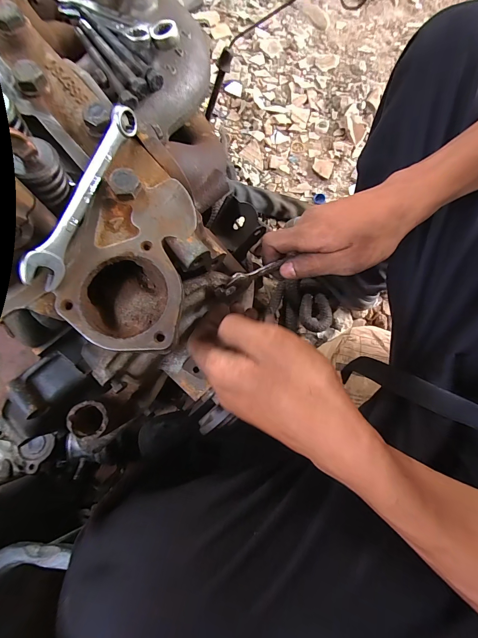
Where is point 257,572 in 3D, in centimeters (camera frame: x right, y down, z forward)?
(1.0, 13.8, 16.7)

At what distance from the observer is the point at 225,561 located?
0.542ft

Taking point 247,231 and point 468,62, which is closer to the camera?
point 468,62

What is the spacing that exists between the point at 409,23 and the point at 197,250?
1.380 m

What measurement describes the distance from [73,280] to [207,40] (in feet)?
3.862

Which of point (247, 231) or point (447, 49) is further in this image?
point (247, 231)

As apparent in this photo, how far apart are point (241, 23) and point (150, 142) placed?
1.152m

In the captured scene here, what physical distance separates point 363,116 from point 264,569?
1.098m

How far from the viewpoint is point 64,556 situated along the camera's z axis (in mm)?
302

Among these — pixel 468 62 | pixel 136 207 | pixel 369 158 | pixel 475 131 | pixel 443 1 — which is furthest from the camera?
pixel 443 1

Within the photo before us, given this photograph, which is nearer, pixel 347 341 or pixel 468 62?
pixel 468 62

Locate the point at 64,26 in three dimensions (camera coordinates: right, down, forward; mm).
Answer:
(-156, -262, 274)

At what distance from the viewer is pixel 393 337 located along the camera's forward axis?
415 millimetres

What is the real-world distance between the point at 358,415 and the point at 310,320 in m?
0.511

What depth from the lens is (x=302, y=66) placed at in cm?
96.6

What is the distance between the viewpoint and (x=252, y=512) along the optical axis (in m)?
0.194

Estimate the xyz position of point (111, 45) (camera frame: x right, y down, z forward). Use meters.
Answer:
(-0.103, -0.221, 0.247)

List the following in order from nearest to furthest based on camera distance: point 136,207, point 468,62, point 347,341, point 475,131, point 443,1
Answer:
point 136,207 < point 475,131 < point 468,62 < point 347,341 < point 443,1

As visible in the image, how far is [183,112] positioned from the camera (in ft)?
0.890

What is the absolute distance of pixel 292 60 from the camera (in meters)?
0.976

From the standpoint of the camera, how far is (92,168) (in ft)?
0.653

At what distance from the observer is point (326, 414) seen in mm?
179

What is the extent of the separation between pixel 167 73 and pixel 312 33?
1104 mm
